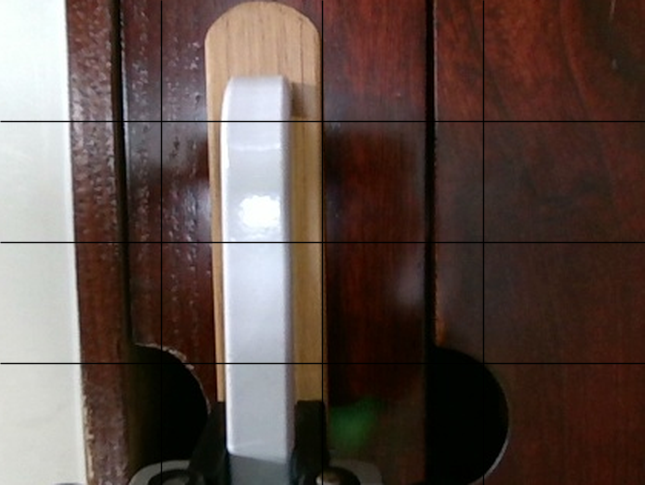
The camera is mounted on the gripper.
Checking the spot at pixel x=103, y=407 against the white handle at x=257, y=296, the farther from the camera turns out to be the spot at pixel x=103, y=407.
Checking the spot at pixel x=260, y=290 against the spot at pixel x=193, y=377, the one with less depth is the spot at pixel x=260, y=290.
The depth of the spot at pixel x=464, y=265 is 6 in.
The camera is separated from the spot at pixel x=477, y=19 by 6 in.
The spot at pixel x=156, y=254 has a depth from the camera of 6 in.
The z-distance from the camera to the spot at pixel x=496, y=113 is 6 in.
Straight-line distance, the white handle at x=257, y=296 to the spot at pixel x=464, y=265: 2 in.
